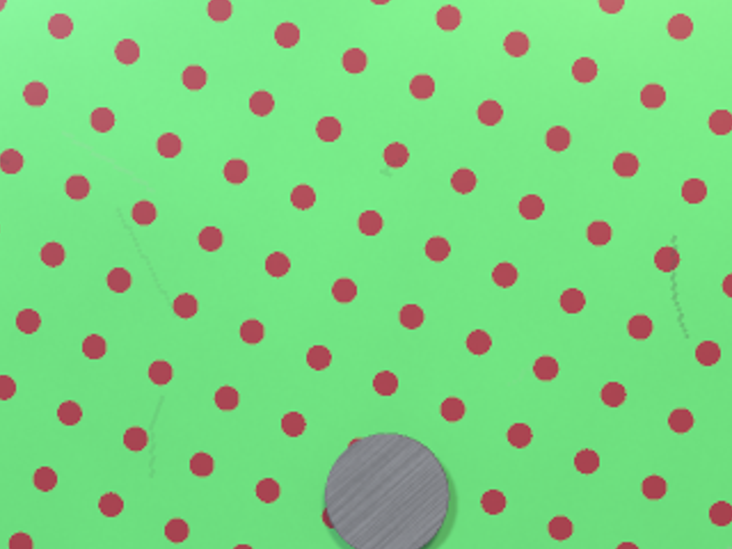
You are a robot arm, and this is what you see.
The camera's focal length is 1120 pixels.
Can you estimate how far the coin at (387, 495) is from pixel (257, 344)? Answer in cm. ~3.0 cm
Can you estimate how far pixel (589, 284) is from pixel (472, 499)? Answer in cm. ~3.7 cm
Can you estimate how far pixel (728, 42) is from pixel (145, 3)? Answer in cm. ~8.7 cm
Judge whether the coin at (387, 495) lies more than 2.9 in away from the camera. yes
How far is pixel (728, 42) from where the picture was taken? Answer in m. It's roughly 0.168 m from the lens.
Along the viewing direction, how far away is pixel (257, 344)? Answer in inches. It's 6.7 in away.
